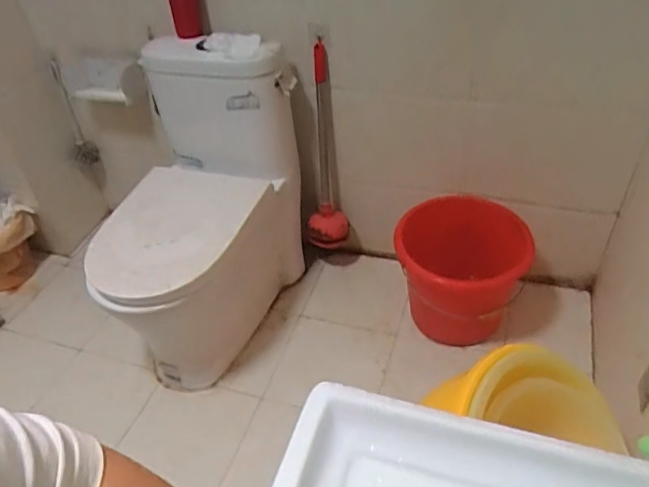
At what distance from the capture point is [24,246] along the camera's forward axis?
66.12 inches

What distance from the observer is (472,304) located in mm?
1395

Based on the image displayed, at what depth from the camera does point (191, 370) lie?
1416 mm

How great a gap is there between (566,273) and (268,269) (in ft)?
2.725

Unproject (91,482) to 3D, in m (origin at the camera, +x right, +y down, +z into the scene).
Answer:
(-0.124, 0.128, 0.288)

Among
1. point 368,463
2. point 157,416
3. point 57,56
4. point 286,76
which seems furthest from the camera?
point 157,416

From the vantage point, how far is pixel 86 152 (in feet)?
5.553

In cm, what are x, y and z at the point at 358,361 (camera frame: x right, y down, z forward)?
(9.1, 31.6, 144.5)

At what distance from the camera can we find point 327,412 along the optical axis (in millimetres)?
542

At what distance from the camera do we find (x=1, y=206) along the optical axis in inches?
63.13

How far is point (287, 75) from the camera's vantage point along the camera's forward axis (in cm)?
130.1

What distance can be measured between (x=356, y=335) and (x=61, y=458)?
51.93 inches

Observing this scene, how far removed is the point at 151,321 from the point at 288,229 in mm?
499

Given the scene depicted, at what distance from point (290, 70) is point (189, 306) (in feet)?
1.997

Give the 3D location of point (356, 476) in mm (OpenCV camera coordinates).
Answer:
(31, 223, 514)

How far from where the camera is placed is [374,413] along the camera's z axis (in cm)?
54.3

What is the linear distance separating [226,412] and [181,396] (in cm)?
13.7

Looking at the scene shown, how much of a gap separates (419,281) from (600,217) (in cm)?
49.3

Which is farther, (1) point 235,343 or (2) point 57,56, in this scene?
(1) point 235,343

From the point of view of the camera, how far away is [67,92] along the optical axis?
1.363 meters

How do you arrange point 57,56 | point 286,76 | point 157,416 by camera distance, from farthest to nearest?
point 157,416 > point 286,76 > point 57,56

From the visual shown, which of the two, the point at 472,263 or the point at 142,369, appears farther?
the point at 142,369

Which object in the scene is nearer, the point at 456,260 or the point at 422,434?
the point at 422,434
